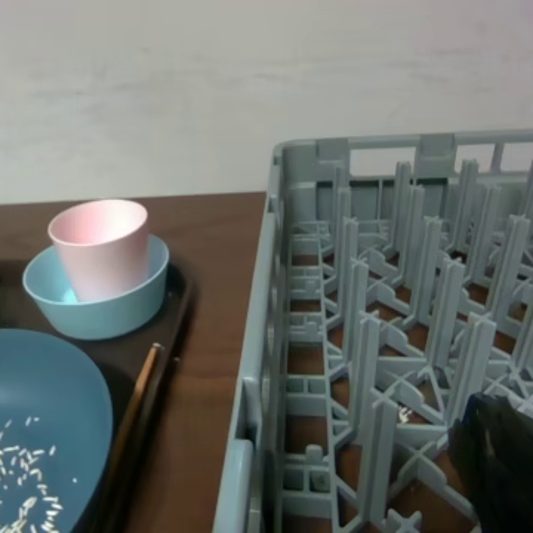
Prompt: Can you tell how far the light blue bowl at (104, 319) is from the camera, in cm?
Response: The depth is 36.1 centimetres.

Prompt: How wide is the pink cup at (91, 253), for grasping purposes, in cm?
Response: 6.7 centimetres or so.

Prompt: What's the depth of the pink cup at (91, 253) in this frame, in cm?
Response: About 34.2 centimetres from the camera.

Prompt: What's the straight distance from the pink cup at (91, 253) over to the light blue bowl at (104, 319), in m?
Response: About 0.053 metres.

